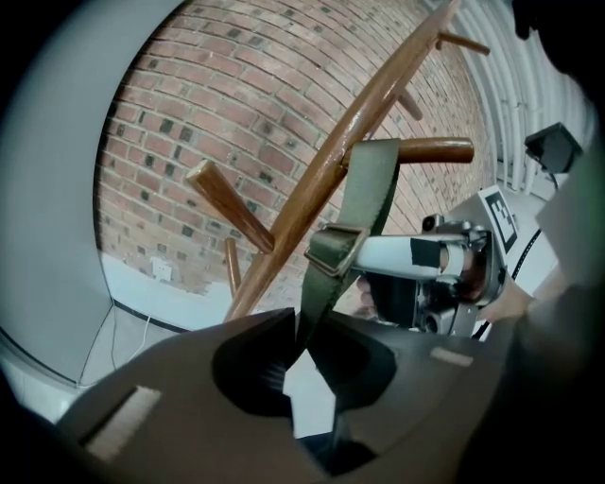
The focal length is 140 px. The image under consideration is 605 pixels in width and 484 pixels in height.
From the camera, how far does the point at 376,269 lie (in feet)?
0.312

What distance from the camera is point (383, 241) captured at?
0.301 ft

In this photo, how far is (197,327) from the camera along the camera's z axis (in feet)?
2.242

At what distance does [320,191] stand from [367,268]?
7.4 centimetres

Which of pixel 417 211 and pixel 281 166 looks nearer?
pixel 281 166

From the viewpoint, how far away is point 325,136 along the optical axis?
0.381m

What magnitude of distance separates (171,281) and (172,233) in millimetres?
253

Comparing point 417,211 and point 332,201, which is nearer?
point 332,201

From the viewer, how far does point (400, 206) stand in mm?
584

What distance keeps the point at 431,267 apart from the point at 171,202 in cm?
60.2

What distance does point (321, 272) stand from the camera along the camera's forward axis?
9.5 centimetres

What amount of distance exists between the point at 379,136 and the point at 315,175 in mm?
506

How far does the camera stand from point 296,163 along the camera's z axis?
0.406 m

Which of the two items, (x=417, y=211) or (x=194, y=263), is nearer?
(x=194, y=263)

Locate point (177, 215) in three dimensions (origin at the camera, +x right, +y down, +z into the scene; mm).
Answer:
(-414, -86, 385)

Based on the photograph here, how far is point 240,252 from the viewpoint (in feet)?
1.689

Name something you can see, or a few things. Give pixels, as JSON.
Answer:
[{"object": "olive backpack strap", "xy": [364, 194]}, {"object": "metal buckle", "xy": [334, 250]}]

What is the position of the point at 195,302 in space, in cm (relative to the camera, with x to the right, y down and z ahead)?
(-52.9, 30.6, 58.4)
